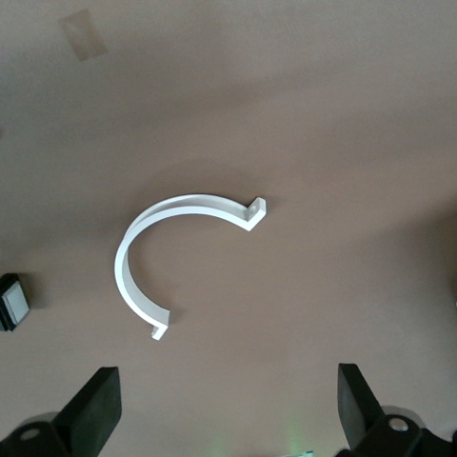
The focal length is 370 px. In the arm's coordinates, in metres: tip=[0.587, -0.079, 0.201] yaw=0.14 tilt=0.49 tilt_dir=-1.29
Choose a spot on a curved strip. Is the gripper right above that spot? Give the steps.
Curved strip: at (209, 205)
Spot straight below the gripper: (224, 176)
Offset right in the picture: about -0.015 m
Offset up in the picture: about -0.022 m
Picture right, in the arm's axes = (cos(yaw), sin(yaw)) = (cos(0.14), sin(0.14)) = (0.990, 0.140)
Picture up, in the arm's axes = (-sin(yaw), cos(yaw)) = (-0.140, 0.990)
Move = offset right * picture right + offset up * picture up = -0.015 * (0.990, 0.140) + (-0.022) * (-0.140, 0.990) = (-0.012, -0.024) m
Goal = tip + move = (0.587, -0.079) + (-0.012, -0.024) = (0.575, -0.103) m
Length of the move = sqrt((-0.012)^2 + (-0.024)^2) = 0.027 m
Lined up (within 0.02 m)? 0.027 >= 0.02, so no
